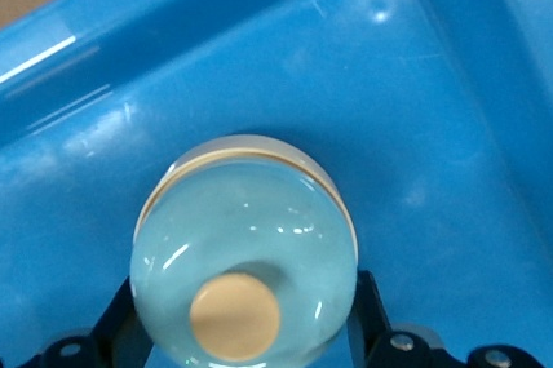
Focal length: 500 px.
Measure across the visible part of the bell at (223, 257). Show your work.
True size: about 5.4 cm
Edges: (133, 246), (356, 274)
Size in pixels = sqrt((356 - 133)^2 + (274 - 246)^2) = 225 px
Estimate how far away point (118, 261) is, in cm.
16.4
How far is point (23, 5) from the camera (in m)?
0.159
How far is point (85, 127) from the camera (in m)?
0.159
